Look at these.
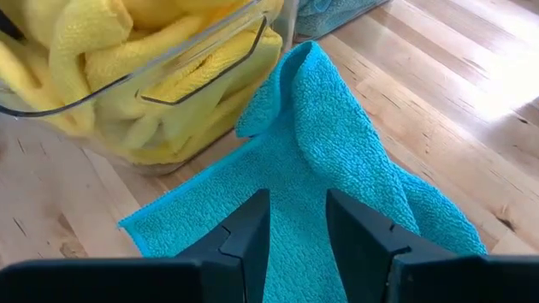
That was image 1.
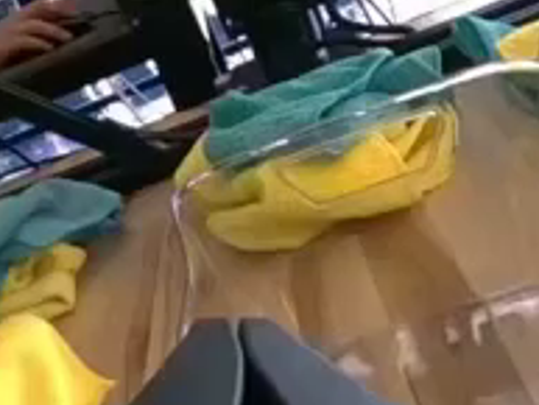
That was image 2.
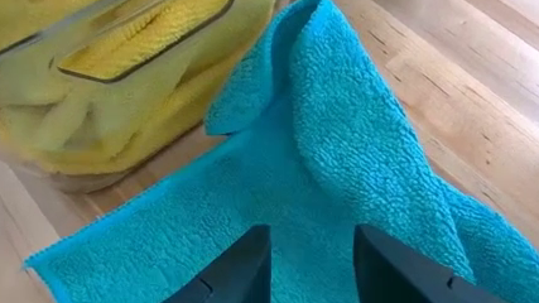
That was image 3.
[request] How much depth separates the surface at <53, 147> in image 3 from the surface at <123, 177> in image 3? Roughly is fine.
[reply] About 5 cm further away.
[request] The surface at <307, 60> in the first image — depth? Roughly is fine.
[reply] The depth is 18 cm.
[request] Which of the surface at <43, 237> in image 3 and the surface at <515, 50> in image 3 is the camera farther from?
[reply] It would be the surface at <515, 50> in image 3.
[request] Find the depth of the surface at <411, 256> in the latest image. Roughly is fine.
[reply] Close to 8 cm.
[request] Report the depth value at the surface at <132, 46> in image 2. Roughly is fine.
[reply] I'd say 124 cm.
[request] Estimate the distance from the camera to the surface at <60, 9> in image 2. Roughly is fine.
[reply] I'd say 130 cm.
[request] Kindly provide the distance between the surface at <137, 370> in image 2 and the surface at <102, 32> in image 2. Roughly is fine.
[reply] Approximately 83 cm.
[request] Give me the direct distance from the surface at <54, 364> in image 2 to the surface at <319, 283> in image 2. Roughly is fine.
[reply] Roughly 17 cm.
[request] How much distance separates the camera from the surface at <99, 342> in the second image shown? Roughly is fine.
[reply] Close to 55 cm.
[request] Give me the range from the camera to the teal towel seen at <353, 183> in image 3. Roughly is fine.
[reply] The camera is 18 cm from the teal towel seen at <353, 183> in image 3.
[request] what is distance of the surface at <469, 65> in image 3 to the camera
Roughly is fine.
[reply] Looks like 24 cm.
